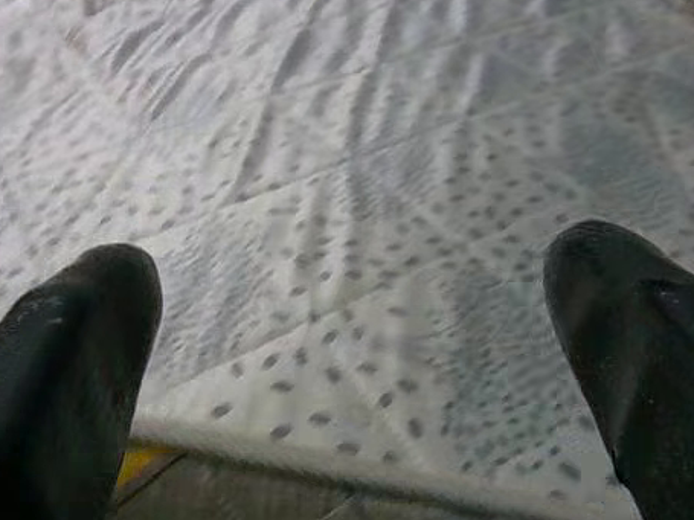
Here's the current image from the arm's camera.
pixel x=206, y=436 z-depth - 260 mm
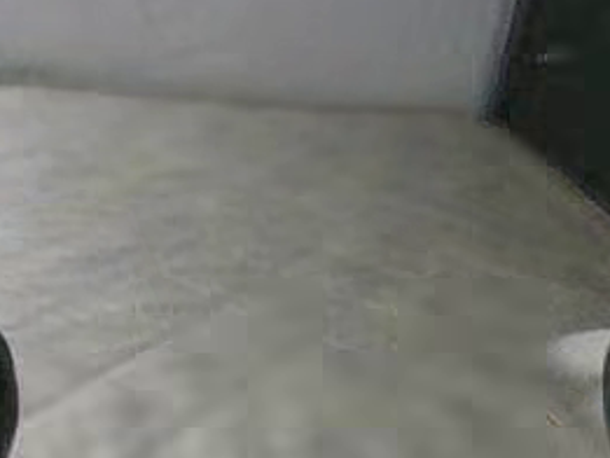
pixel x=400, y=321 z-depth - 936 mm
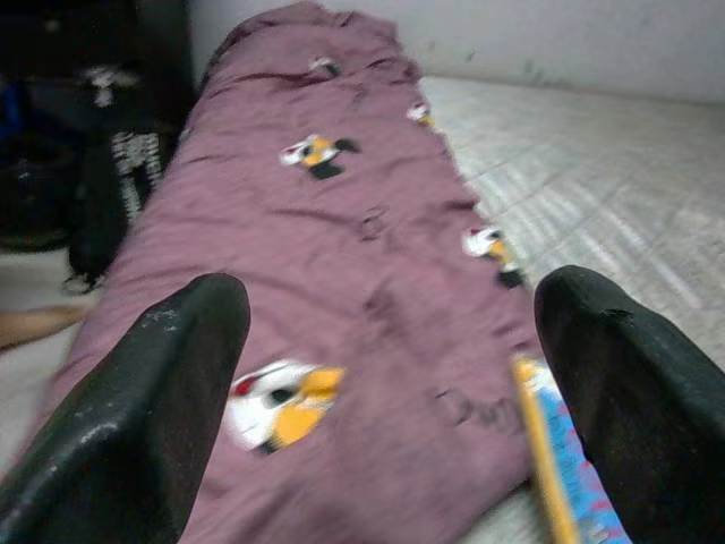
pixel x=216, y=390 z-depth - 87 mm
